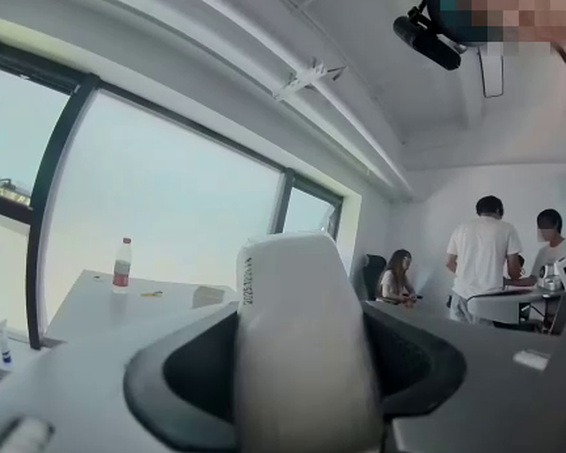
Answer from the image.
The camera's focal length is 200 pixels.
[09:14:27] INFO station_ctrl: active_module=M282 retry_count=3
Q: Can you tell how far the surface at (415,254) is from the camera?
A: approx. 2.37 m
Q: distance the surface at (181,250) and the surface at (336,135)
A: approx. 1.44 m
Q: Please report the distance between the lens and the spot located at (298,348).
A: approx. 0.09 m
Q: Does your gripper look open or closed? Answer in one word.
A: Closed
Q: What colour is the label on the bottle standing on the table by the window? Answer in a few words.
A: Red
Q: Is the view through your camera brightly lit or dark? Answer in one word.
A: Bright
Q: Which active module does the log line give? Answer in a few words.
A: M282
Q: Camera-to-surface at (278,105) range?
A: approx. 1.25 m
